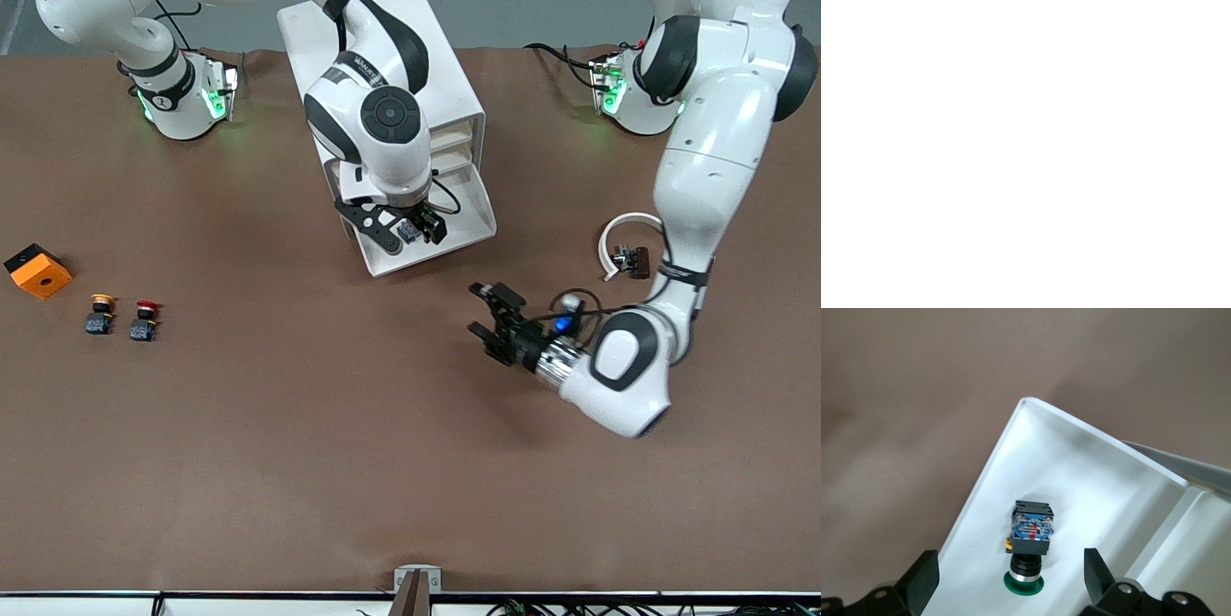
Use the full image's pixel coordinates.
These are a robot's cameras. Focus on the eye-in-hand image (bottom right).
Are my finger tips less than 2.5 centimeters off from the green-capped dark button seen at (1029,548)? Return JSON.
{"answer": false}

